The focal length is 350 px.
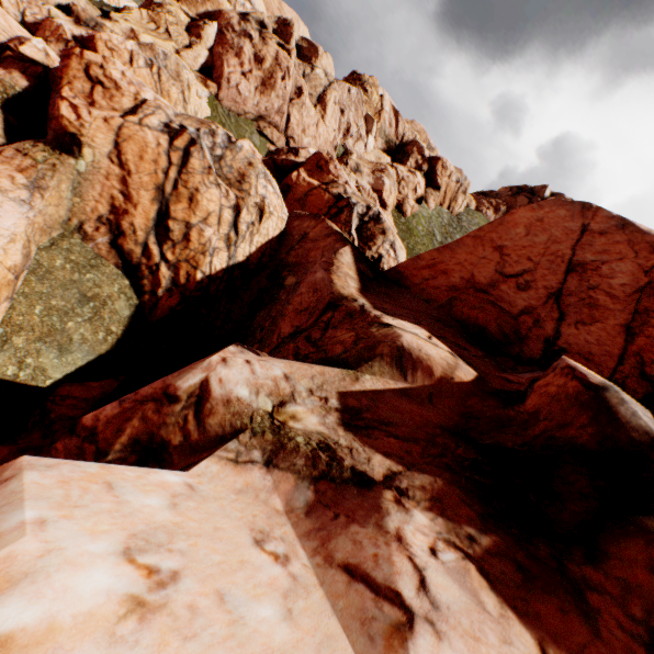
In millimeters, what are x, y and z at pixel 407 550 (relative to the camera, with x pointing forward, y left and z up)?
(5765, -1317, -3628)

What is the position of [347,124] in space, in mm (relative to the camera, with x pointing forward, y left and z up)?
(37949, -2252, 22112)

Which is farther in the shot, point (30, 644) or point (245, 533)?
point (245, 533)

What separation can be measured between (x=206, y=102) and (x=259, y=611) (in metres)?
29.8

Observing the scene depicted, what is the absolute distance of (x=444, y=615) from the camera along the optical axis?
192 inches

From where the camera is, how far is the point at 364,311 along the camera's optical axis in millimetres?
14110

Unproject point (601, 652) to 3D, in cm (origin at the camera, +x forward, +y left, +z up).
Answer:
(506, -392, -463)

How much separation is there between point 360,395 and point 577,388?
5620mm

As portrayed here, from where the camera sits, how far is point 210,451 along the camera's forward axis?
24.2ft

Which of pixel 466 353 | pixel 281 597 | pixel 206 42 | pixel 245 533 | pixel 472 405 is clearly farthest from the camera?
pixel 206 42

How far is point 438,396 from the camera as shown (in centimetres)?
1111

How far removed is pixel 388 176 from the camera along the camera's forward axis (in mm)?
40037

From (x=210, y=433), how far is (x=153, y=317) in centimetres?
969

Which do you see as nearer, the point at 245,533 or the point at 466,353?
the point at 245,533

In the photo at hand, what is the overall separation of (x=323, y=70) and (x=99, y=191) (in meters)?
26.1

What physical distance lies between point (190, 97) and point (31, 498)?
2601cm

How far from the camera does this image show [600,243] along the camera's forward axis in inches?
735

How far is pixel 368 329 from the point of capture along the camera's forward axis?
1240cm

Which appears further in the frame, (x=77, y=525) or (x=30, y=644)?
(x=77, y=525)

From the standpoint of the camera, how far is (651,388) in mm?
13880

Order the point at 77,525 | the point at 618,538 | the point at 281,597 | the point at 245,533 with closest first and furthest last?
1. the point at 77,525
2. the point at 281,597
3. the point at 245,533
4. the point at 618,538

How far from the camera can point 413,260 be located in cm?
2294

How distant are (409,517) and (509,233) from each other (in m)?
19.6
